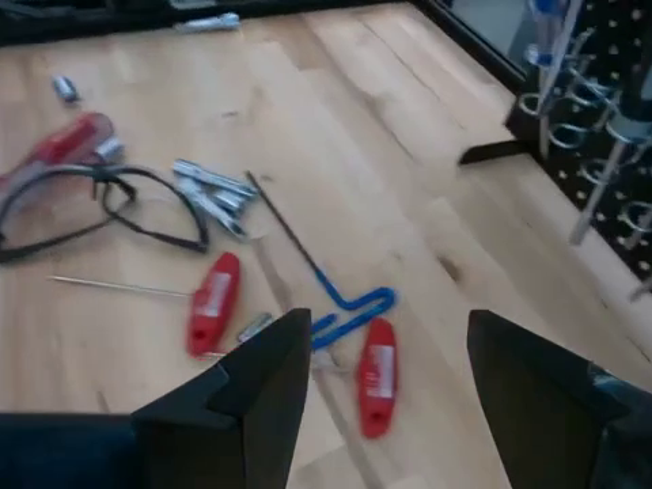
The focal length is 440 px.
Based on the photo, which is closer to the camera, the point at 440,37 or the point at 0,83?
the point at 0,83

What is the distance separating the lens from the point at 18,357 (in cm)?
27.5

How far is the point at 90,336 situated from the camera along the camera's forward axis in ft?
0.94

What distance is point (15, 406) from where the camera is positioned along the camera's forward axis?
0.26 meters

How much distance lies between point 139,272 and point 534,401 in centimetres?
29.8

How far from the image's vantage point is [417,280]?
33.5cm

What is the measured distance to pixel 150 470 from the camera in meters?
0.04

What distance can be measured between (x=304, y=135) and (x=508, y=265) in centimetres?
22.3

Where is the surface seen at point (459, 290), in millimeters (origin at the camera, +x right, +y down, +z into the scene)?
(103, 35, 332)

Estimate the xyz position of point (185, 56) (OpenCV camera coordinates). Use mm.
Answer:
(-154, -206, 488)

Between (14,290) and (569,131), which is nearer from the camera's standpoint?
(14,290)

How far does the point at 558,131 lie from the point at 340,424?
0.28m

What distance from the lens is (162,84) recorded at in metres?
0.45

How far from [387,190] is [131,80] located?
0.933 ft

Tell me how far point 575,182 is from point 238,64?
0.36 metres

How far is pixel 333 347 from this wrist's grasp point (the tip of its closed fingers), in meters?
0.19

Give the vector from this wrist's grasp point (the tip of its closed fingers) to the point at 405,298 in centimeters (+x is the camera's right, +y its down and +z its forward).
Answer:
(4.3, 2.1, 21.5)

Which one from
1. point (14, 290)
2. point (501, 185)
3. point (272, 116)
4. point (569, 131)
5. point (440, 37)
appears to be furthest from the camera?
point (440, 37)

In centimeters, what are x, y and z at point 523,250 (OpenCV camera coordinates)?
(16.8, 0.5, 36.2)

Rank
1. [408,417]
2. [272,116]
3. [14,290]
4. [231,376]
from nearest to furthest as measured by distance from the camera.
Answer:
[231,376]
[408,417]
[14,290]
[272,116]

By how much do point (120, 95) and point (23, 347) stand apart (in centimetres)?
26.2

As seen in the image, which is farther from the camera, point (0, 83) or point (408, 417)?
point (0, 83)

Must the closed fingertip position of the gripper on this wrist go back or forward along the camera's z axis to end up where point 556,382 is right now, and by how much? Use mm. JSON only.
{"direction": "back", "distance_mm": 42}

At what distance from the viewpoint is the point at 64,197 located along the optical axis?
354 millimetres

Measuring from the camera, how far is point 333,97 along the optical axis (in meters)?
0.47

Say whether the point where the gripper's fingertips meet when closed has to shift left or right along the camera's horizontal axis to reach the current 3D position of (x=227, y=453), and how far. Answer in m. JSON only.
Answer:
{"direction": "left", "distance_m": 0.029}

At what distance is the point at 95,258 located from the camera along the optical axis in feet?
1.06
